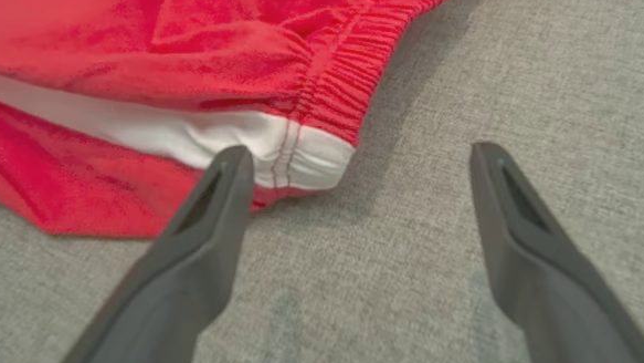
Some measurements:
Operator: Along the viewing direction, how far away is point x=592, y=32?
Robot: roughly 7.0 inches
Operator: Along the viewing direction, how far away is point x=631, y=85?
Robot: roughly 6.3 inches
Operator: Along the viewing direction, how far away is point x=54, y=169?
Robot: roughly 6.6 inches
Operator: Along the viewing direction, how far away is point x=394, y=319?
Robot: roughly 5.4 inches
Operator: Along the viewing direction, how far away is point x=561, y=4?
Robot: roughly 7.5 inches
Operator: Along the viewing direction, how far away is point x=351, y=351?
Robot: roughly 5.3 inches
